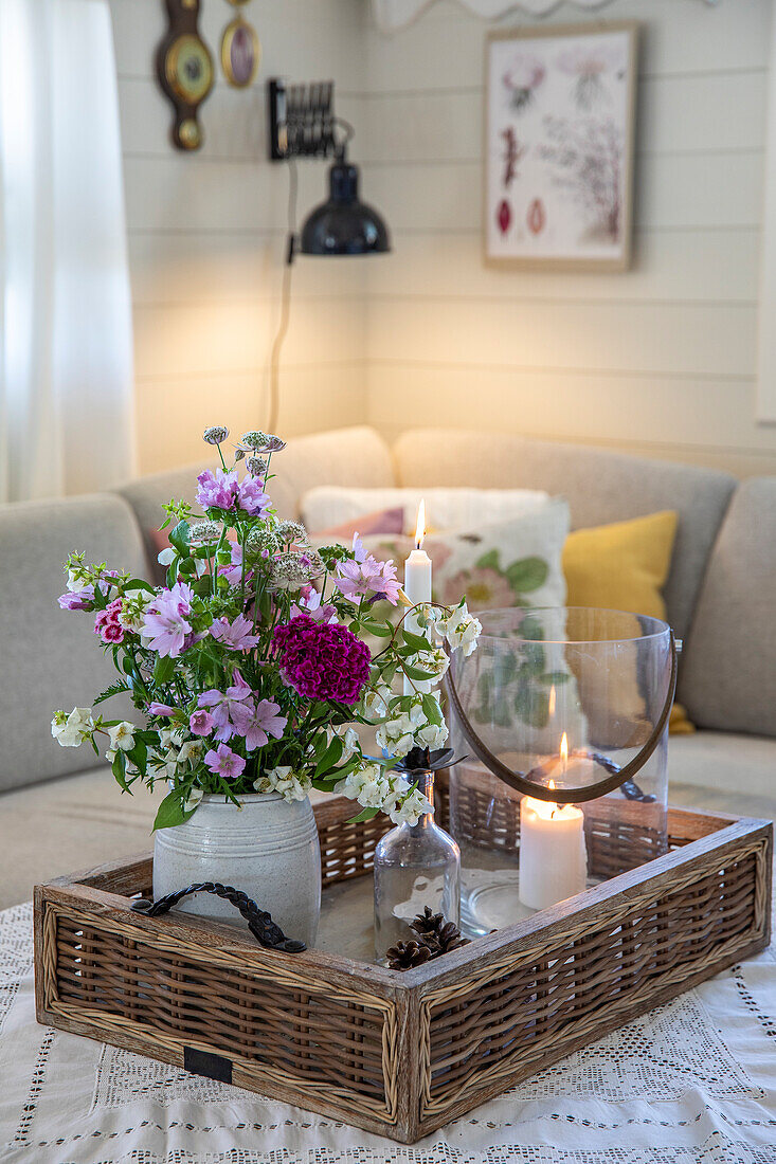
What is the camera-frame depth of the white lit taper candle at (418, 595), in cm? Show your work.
Edge pixels: (420, 500), (418, 690)
Physical size parallel to the image plane ≈ 18.6 cm
Size in the image = √((420 − 418)² + (690 − 500)²) = 190 px
Focal length ≈ 2520 px
Distance = focal length × physical size / size in the image = 2520 × 18.6 / 190 = 246.7 cm
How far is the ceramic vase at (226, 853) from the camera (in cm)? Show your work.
Edge pixels: (152, 873), (321, 873)
Physical size parallel to the image plane ≈ 15.9 cm
Size in the image = 321 − 152 = 169 px
Distance = focal length × physical size / size in the image = 2520 × 15.9 / 169 = 237.1 cm
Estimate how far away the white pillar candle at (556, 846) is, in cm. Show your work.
Edge pixels: (535, 798), (534, 909)
Physical size parallel to the image plane ≈ 11.4 cm
Size in the image = √((535 − 534)² + (909 − 798)²) = 111 px
Distance = focal length × physical size / size in the image = 2520 × 11.4 / 111 = 258.8 cm
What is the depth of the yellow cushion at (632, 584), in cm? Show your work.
Edge pixels: (657, 512), (673, 734)
Physical size parallel to the image plane ≈ 37.0 cm
Size in the image = √((673 − 657)² + (734 − 512)²) = 223 px
Distance = focal length × physical size / size in the image = 2520 × 37.0 / 223 = 418.1 cm
